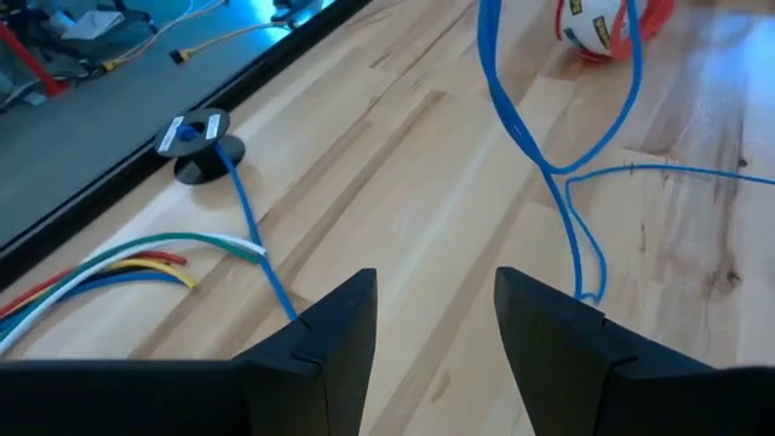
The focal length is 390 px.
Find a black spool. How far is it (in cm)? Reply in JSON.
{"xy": [187, 139], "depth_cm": 33.8}
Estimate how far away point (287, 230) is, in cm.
29.6
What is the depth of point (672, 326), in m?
0.21
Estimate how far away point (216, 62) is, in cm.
235.3
